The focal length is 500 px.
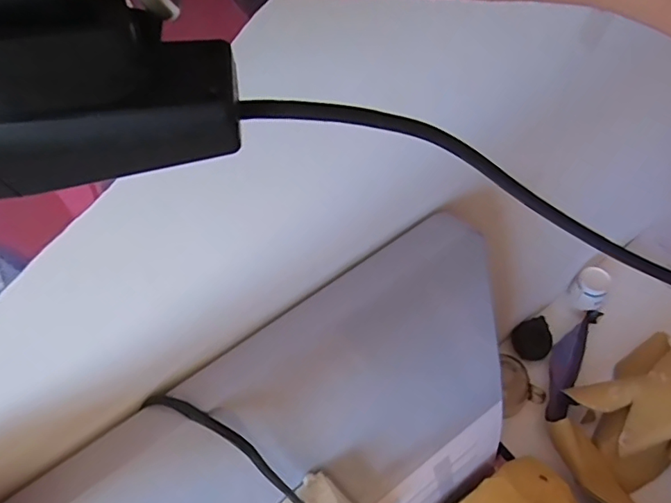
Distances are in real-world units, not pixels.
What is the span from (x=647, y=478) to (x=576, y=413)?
13.4 cm

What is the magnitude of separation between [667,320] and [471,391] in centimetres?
54.0

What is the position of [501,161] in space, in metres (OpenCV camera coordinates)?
(0.324, -0.176, 0.946)

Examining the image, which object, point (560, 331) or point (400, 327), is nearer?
point (400, 327)

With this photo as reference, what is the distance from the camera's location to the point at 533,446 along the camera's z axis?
81.7 cm

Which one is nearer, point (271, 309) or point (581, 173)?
point (271, 309)

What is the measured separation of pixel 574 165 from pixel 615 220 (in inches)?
7.19

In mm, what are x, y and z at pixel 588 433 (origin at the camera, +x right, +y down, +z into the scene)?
(426, 307, 802)

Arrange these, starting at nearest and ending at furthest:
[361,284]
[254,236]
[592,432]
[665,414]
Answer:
[254,236]
[361,284]
[665,414]
[592,432]

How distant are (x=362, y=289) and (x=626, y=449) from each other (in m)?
0.592

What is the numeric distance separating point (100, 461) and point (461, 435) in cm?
55.5

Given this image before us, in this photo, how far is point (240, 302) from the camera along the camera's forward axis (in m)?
0.380

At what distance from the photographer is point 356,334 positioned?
451mm

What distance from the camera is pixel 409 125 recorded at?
0.151 metres

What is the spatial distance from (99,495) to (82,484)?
0.029 metres

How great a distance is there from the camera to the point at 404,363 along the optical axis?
1.571 feet

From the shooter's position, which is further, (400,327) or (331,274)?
(400,327)

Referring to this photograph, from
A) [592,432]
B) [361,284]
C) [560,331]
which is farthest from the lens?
[560,331]

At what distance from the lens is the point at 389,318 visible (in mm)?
454

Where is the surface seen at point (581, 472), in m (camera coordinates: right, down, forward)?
(0.379, 0.342, 0.735)

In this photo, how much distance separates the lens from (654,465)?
717 millimetres

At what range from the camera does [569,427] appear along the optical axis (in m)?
0.747

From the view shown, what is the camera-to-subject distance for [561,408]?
79.3cm
